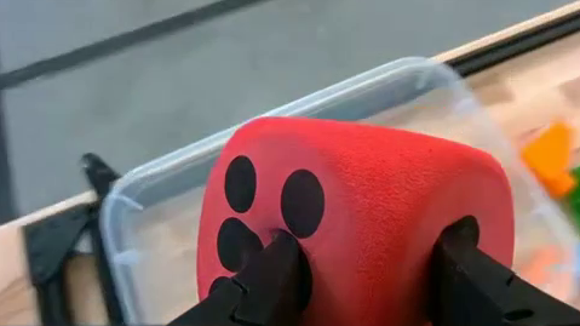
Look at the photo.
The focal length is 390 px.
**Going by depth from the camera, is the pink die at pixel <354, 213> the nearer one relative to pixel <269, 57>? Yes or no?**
Yes

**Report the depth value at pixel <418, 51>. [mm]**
About 1518 mm

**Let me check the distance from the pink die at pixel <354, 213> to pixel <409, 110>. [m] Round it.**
About 0.37 m

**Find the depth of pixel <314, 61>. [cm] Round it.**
About 156 cm

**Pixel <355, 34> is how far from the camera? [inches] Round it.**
About 63 in

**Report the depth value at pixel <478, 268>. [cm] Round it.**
About 7 cm

